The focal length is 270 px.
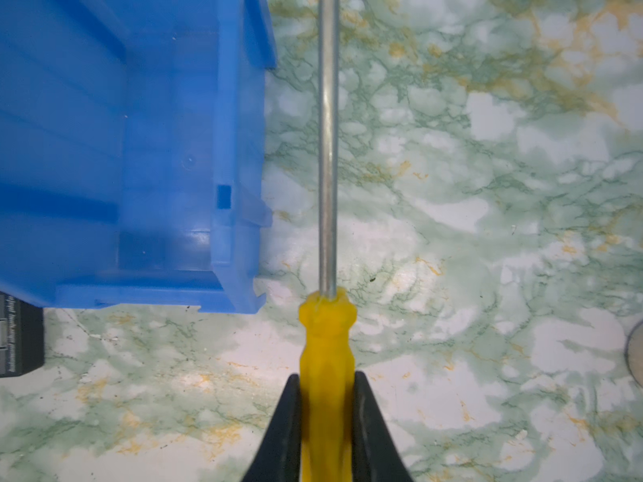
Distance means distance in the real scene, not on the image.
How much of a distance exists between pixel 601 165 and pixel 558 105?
6.6 centimetres

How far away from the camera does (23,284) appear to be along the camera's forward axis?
0.507 ft

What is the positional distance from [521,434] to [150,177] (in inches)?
15.65

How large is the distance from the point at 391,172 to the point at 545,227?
0.151 metres

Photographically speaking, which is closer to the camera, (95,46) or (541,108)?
(95,46)

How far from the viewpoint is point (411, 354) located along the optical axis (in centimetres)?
25.2

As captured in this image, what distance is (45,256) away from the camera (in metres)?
0.169

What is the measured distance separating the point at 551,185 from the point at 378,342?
21.1 cm

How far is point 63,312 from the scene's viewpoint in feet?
0.755

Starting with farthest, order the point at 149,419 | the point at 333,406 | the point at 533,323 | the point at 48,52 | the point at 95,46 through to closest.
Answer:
1. the point at 533,323
2. the point at 149,419
3. the point at 95,46
4. the point at 48,52
5. the point at 333,406

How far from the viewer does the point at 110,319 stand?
0.234 meters

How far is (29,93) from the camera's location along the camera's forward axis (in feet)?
0.519

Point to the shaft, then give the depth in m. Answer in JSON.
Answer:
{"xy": [328, 146], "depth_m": 0.077}

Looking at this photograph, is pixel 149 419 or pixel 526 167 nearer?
pixel 149 419

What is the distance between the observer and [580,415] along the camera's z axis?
260mm

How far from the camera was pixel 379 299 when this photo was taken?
0.823 ft

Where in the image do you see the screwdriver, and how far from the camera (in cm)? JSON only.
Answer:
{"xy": [328, 346], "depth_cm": 8.0}

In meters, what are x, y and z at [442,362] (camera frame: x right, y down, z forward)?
(0.109, 0.102, 0.253)

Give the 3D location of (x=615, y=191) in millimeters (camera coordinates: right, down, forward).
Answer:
(273, -43, 271)
